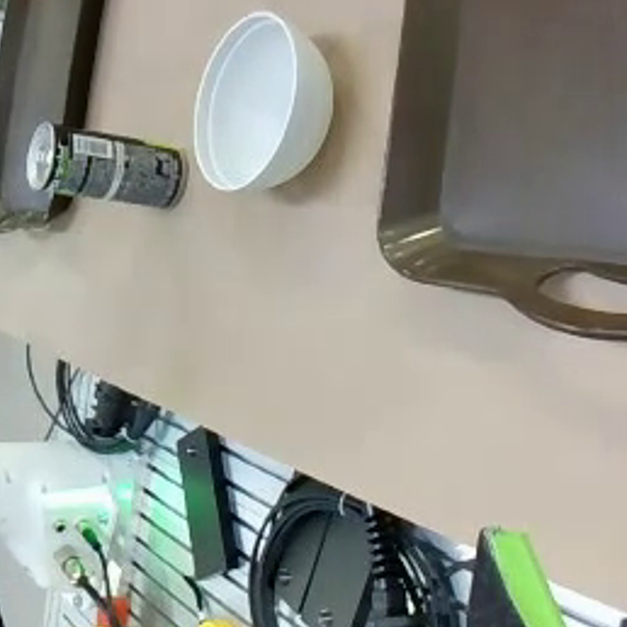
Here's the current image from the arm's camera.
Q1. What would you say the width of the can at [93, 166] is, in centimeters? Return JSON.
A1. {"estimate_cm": 4.6}

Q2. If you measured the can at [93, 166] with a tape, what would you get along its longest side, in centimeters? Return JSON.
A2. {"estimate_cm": 12.2}

